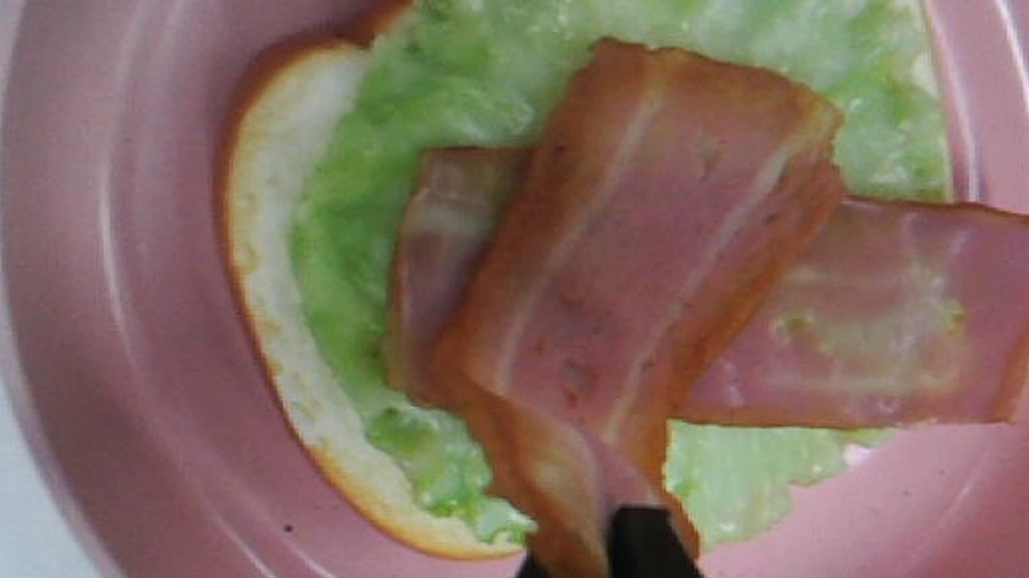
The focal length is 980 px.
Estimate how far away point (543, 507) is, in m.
0.11
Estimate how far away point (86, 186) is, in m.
0.15
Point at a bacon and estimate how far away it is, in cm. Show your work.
Location: (679, 182)
Opposite edges: (481, 258), (712, 356)
Apparent span = √((712 - 481)² + (356 - 258)²) = 251 px
Actual span ≈ 3.9 cm
Distance from the camera = focal length · actual span / apparent span = 980 · 3.9 / 251 = 15.2 cm
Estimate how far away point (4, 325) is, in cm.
14.1
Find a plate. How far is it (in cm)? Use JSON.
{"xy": [138, 6], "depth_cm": 15.1}
